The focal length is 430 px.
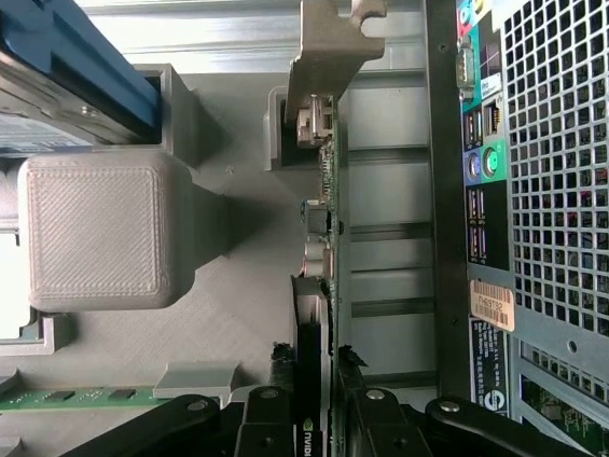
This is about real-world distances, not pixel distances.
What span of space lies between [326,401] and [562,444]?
68 mm

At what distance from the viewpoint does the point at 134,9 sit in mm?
215

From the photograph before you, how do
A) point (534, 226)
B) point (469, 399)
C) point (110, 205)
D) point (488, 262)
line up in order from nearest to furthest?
point (110, 205), point (534, 226), point (488, 262), point (469, 399)

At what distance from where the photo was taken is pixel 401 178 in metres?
0.225

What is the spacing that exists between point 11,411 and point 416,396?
0.197 meters

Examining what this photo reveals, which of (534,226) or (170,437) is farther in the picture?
(534,226)

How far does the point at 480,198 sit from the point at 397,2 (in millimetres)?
113

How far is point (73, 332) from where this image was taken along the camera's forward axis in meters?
0.211

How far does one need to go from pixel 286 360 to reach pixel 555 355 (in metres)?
0.092

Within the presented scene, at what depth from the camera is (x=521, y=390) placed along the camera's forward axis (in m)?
0.203

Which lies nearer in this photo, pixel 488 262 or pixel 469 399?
pixel 488 262

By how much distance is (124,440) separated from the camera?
0.270ft

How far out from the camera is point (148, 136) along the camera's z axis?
6.69 inches

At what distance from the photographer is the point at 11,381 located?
207 millimetres

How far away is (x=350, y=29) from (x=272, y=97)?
7.4 centimetres

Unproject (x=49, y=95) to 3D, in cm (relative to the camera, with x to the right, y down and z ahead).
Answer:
(-6.7, -3.5, 10.9)

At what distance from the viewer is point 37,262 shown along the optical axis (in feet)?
0.242

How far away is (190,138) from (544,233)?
0.156 m

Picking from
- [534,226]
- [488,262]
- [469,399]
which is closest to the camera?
[534,226]

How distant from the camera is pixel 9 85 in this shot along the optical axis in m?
0.100

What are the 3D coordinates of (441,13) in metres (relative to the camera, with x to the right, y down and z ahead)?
(0.066, -0.103, 0.204)

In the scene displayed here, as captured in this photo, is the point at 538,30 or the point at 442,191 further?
the point at 442,191

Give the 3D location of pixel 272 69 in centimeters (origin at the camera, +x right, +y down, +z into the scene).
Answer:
(-1.7, -8.2, 21.9)
